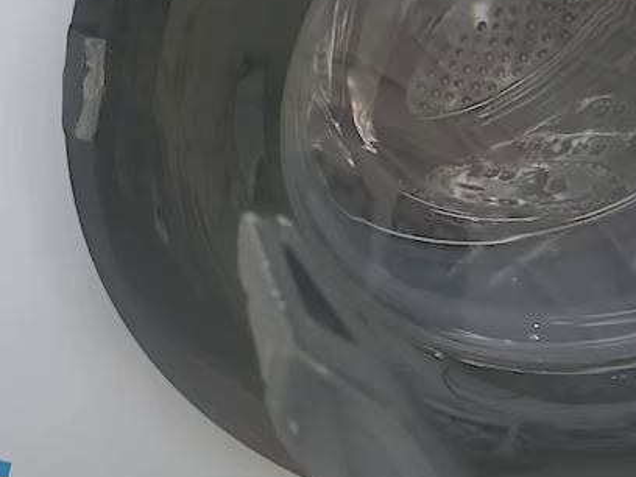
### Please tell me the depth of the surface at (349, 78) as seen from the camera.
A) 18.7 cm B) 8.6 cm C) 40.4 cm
C

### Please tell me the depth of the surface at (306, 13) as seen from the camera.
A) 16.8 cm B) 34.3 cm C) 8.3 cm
B

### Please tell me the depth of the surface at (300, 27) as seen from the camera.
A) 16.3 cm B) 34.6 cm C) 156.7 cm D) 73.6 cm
B

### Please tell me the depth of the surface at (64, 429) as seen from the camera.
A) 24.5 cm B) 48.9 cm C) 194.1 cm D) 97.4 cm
B

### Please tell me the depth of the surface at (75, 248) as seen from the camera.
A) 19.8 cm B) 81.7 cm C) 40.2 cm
C

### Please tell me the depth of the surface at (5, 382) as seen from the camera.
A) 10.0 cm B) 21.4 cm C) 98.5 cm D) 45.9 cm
D

